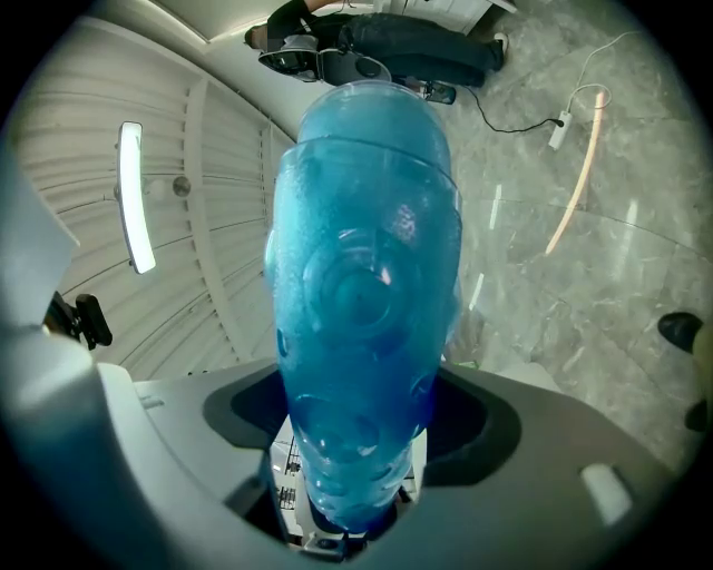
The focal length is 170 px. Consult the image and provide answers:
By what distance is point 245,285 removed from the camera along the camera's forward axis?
2.612 m

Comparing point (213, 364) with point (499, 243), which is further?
point (213, 364)

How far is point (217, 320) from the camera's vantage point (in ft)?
6.167

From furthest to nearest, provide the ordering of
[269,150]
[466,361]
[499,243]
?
[269,150]
[466,361]
[499,243]

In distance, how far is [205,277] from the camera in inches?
65.53

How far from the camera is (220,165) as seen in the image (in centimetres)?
171.1

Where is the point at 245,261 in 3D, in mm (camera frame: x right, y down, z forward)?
(-1906, -333, 2600)

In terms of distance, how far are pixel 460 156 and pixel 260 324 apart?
399.5cm

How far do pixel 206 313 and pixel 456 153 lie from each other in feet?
10.926

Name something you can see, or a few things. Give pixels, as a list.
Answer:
- blue vase (362, 302)

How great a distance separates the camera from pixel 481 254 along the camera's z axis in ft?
3.612

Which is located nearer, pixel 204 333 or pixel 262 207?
pixel 204 333

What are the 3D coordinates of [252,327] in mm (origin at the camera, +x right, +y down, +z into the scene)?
(-1913, 875, 2765)

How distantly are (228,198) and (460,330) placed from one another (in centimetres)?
338.4

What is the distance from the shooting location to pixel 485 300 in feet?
3.462

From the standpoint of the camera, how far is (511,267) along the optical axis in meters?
0.811

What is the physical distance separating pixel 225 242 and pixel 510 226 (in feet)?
10.317

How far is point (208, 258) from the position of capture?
168.1 cm
